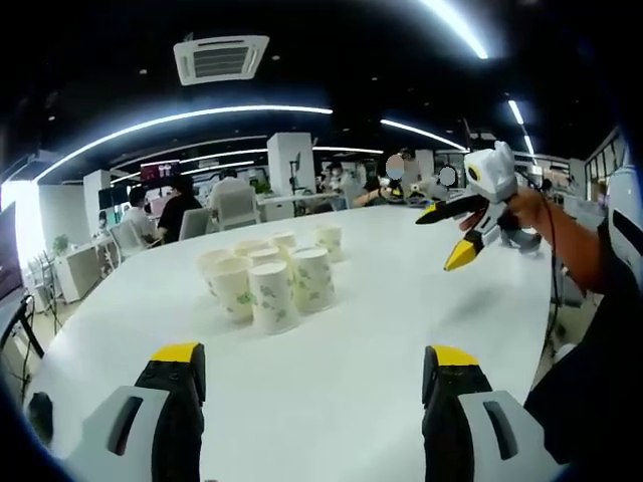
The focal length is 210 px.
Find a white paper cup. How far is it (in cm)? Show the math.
Pixel: (275, 315)
Edge pixels: (252, 302), (294, 294)
Apparent size = sqrt((294 - 252)**2 + (302 - 294)**2) = 43 px
True size ~ 5.6 cm
Depth = focal length * true size / apparent size = 210 * 5.6 / 43 = 27.3 cm
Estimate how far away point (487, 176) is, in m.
0.208
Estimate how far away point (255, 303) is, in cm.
26.4
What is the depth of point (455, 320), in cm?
24.0
